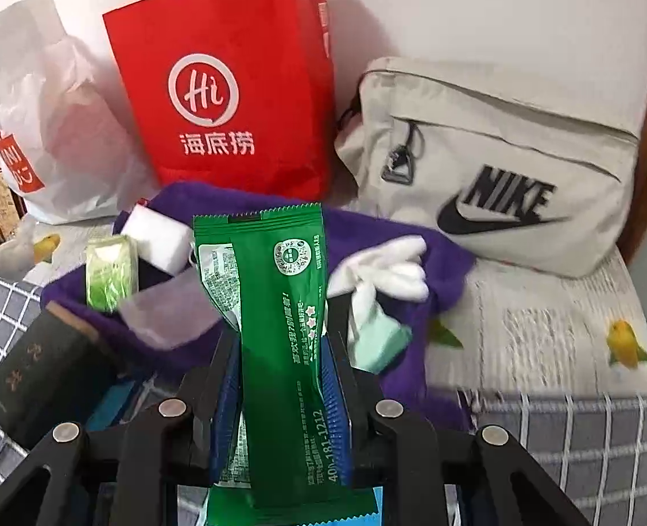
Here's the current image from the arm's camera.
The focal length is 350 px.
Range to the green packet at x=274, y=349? 11.8 cm
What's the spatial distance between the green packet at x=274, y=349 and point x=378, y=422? 5.2 cm
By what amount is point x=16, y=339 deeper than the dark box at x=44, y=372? 8.0 cm
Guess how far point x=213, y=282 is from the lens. 12.7 cm
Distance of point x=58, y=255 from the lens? 38.3 cm
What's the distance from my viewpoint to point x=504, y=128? 28.6 cm
